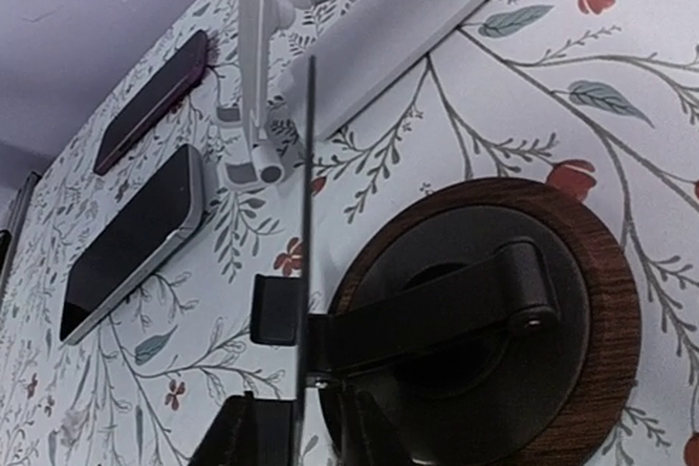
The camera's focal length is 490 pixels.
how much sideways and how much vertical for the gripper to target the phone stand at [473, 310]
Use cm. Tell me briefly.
It needs 3.9cm right and 1.7cm up.
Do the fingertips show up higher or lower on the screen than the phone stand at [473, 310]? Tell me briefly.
The fingertips are lower in the picture.
